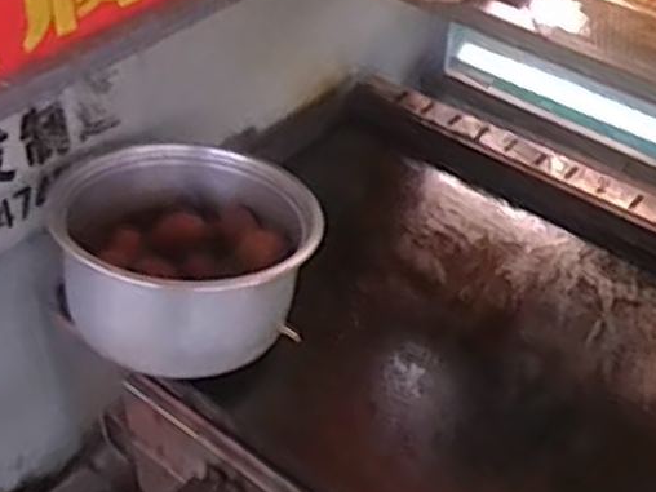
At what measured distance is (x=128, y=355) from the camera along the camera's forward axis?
2.786ft

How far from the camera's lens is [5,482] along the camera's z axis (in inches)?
42.70

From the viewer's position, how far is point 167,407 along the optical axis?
858 millimetres

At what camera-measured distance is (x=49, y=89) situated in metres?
0.840

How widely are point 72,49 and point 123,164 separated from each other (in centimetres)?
12.0

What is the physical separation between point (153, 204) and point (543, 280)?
41.9cm

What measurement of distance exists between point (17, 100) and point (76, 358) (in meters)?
0.377

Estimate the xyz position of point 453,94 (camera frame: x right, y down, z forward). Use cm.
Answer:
(18.8, -22.7, 141.8)

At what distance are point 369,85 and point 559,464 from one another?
58.0cm

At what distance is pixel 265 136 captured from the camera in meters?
1.166

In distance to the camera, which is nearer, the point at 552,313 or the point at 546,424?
the point at 546,424

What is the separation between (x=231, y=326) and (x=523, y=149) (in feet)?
1.550

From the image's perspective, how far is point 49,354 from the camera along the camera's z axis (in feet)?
3.467

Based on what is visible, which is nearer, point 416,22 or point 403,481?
point 403,481

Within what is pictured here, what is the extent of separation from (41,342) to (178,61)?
13.71 inches

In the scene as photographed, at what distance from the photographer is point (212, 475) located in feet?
2.728

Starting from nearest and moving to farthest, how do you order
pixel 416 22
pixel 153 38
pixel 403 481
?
pixel 403 481
pixel 153 38
pixel 416 22

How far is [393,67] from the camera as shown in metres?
1.357

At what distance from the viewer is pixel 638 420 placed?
87.1 centimetres

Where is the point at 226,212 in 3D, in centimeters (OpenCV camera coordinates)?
(-10.4, -3.5, 96.4)

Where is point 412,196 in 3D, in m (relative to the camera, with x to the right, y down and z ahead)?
(0.098, -0.058, 1.109)

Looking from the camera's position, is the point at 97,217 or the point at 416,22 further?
the point at 416,22

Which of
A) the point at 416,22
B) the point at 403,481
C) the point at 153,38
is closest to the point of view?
the point at 403,481
